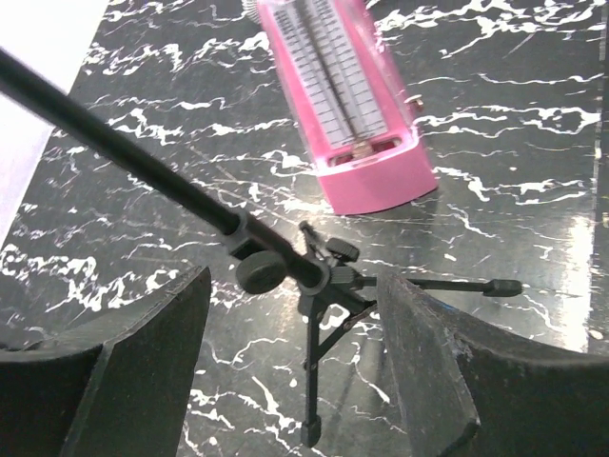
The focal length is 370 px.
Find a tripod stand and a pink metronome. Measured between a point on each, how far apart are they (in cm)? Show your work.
Tripod stand: pixel (324, 273), depth ≈ 20.9 cm
Pink metronome: pixel (343, 88), depth ≈ 22.9 cm
Difference across the image ≈ 11.3 cm
Depth difference = 22.9 - 20.9 = 2.0 cm
Straight-line distance = √(difference across the image² + depth difference²) = √(11.3² + 2.0²) = 11.5 cm
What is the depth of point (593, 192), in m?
0.268
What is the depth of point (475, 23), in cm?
34.9
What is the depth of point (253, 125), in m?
0.421
